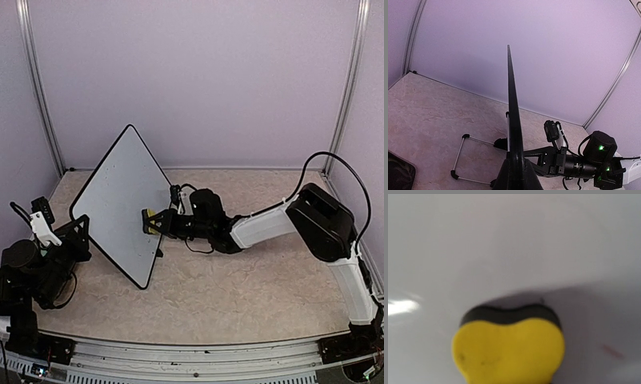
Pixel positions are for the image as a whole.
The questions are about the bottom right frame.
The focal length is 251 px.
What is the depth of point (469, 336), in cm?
7.6
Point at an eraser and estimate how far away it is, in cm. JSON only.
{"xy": [509, 349], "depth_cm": 7.5}
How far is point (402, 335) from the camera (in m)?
0.103
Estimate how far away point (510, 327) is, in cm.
7.6
